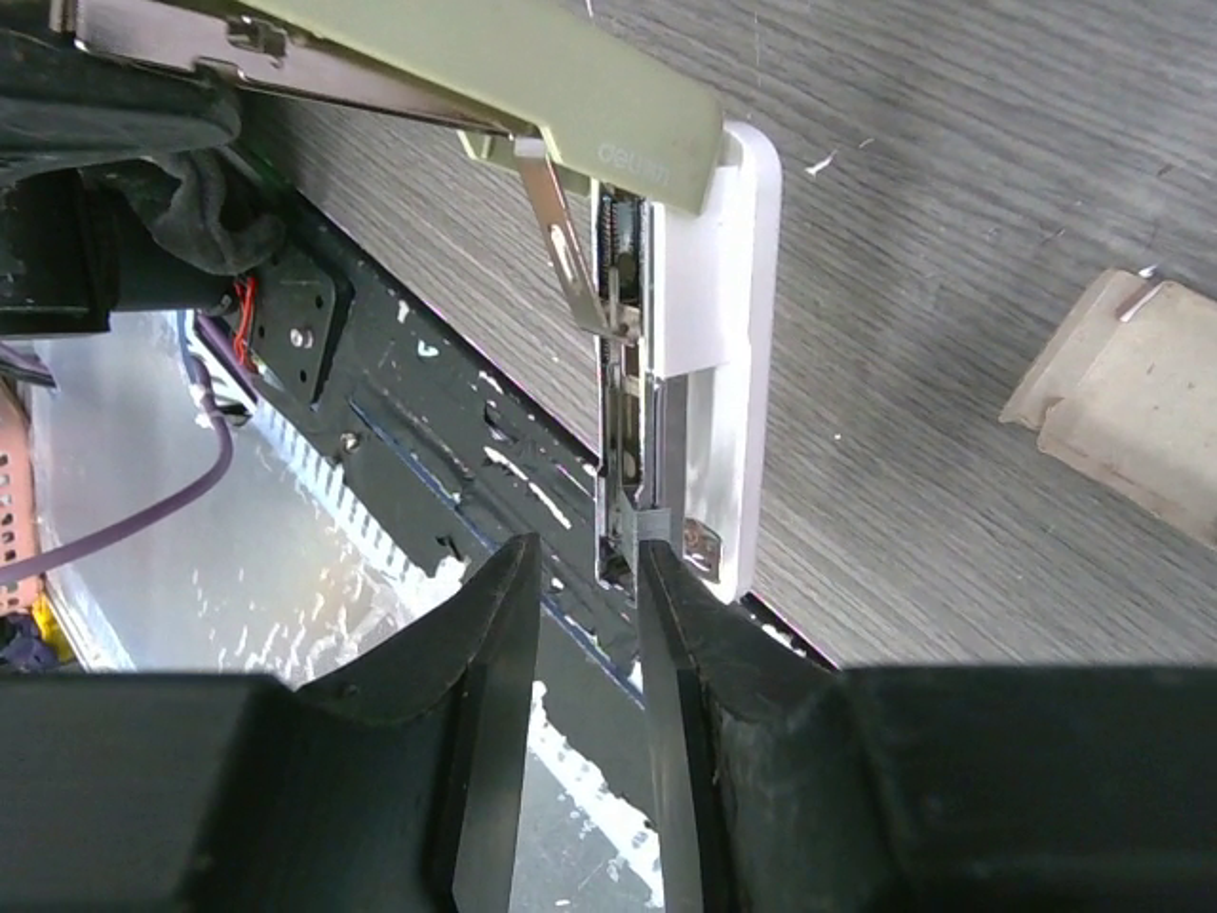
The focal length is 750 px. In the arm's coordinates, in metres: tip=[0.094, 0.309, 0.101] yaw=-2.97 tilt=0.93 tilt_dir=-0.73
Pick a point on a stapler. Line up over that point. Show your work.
Stapler: at (552, 99)
Where the gripper would land: (789, 479)
Gap right in the image ≈ 0.015 m, ignoring height (the point only appears left of the landing spot because of the viewpoint)
Gap up in the image ≈ 0.077 m
Image right, in the arm's axes = (cos(yaw), sin(yaw)) = (cos(-2.97), sin(-2.97)) = (-0.985, -0.171)
Image up, in the arm's axes = (-sin(yaw), cos(yaw)) = (0.171, -0.985)
Move = gap right × image right + gap up × image up = 0.015 × (-0.985, -0.171) + 0.077 × (0.171, -0.985) = (-0.002, -0.078) m
Target = tip + move = (0.094, 0.309) + (-0.002, -0.078) = (0.092, 0.231) m
Length of the move = √((-0.002)² + (-0.078)²) = 0.078 m
Lined up to begin with (within 0.02 m)? 0.078 ≥ 0.02, so no
